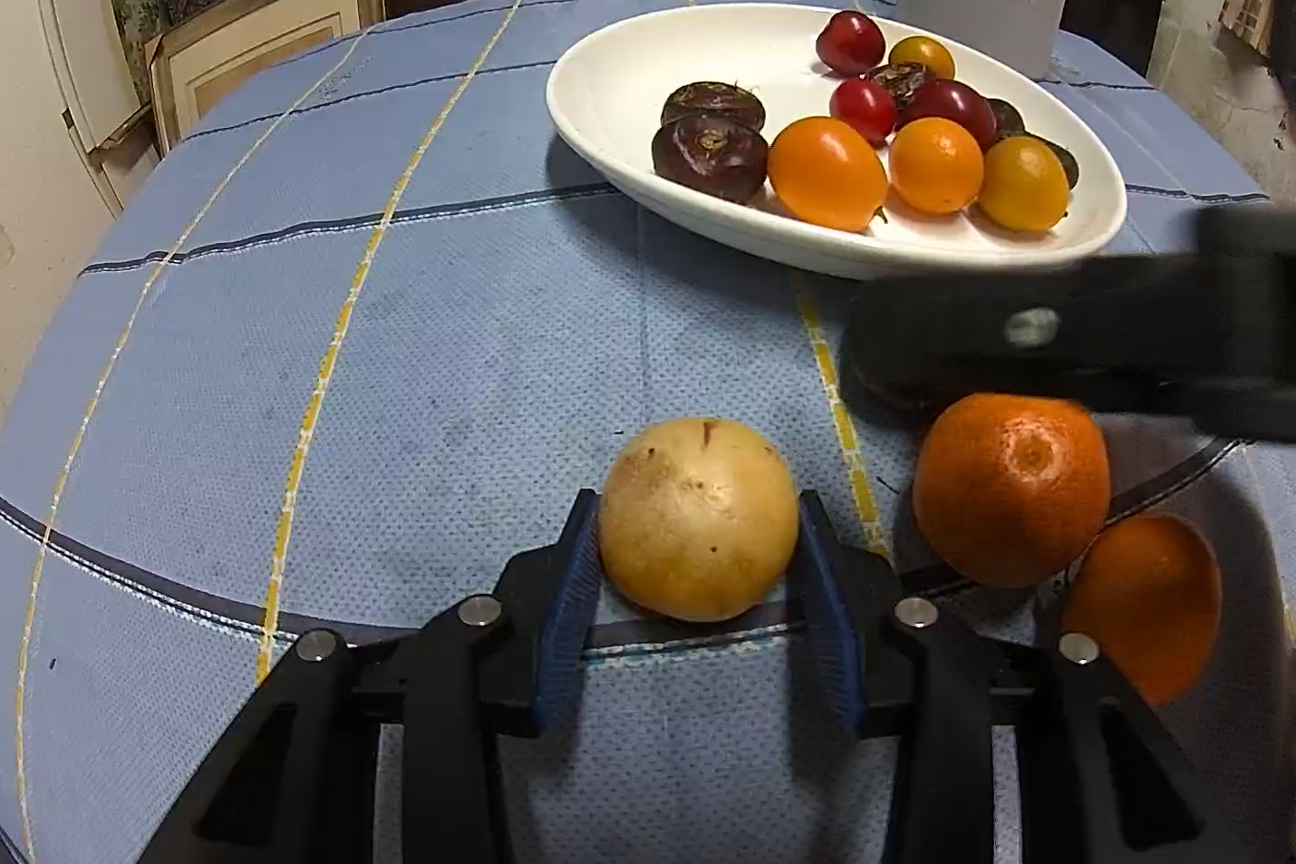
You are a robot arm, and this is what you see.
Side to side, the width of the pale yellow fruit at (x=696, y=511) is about 1.5 in.
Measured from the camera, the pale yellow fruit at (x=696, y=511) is 3.9 in away.
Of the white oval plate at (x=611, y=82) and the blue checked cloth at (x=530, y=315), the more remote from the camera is the white oval plate.
